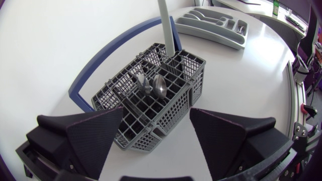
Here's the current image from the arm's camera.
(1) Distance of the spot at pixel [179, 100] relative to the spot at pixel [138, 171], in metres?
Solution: 0.199 m
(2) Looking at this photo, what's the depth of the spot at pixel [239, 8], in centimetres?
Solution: 62.7 cm
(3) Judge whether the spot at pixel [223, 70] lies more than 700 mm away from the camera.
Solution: no
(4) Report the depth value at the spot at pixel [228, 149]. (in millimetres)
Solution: 48 mm
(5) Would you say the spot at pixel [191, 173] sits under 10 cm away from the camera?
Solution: no
